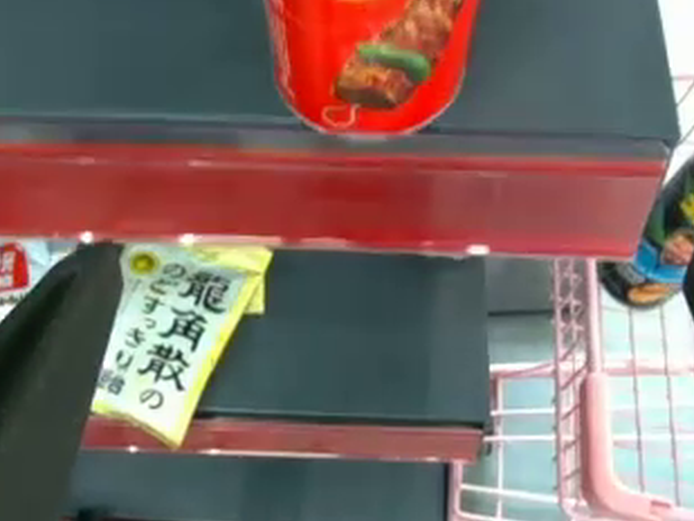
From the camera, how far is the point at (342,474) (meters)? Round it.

Maybe 0.98 meters.

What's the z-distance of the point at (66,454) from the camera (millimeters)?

Somewhere near 99 millimeters.

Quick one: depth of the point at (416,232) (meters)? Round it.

Around 0.27 meters.

